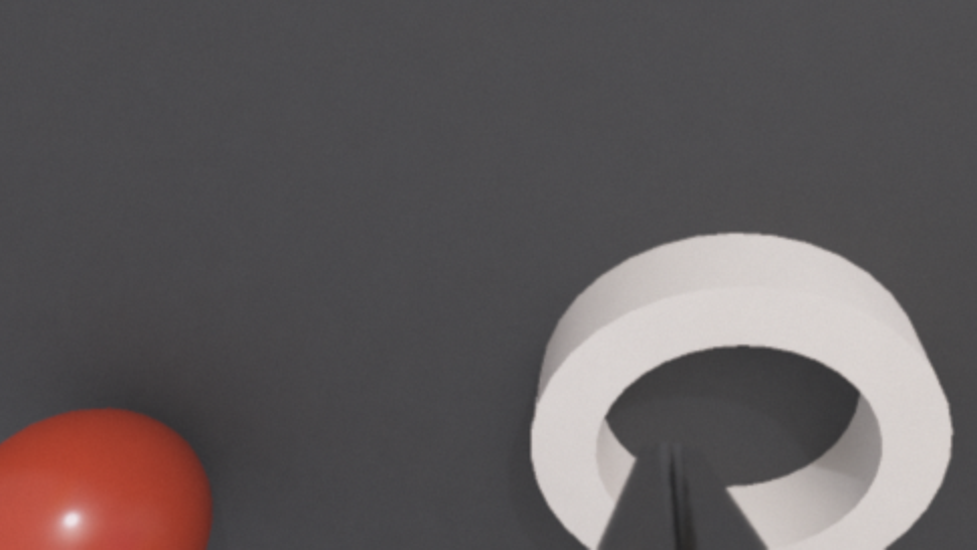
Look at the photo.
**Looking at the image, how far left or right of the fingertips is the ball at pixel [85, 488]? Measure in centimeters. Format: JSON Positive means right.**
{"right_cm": -14.1}

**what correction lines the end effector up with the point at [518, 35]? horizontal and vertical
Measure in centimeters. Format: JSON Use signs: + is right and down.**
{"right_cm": -2.9, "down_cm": -1.5}

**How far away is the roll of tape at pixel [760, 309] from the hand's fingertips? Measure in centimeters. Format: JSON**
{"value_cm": 10.4}

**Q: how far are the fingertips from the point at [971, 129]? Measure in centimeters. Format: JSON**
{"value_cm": 13.8}

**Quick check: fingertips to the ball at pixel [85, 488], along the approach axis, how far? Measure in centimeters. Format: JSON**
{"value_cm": 7.5}

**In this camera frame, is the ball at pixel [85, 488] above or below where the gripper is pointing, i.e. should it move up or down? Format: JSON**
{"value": "down"}

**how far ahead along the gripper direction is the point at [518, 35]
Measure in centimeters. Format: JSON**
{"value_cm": 11.6}

